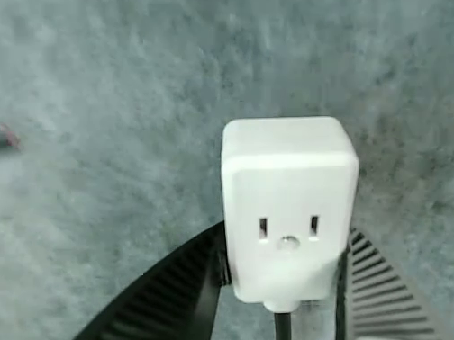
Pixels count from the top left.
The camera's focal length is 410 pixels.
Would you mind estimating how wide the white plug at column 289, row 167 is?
3.1 cm
